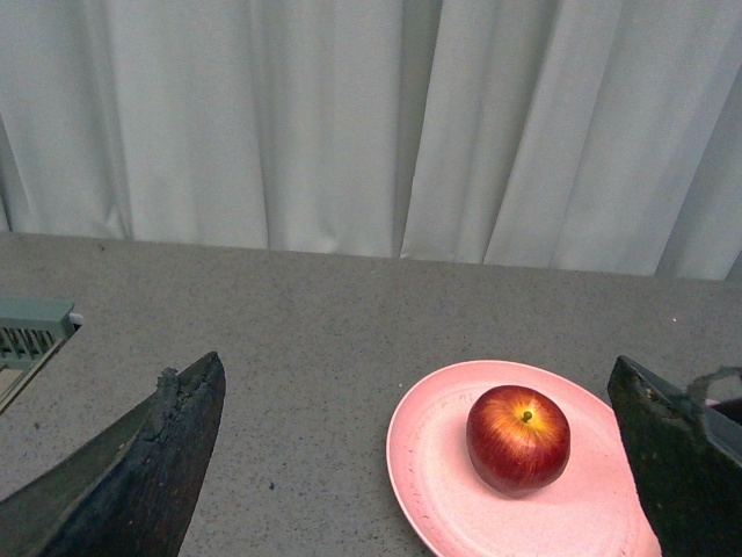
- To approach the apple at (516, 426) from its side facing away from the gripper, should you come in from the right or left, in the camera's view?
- Right
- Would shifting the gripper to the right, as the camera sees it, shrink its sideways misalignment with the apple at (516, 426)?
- Yes
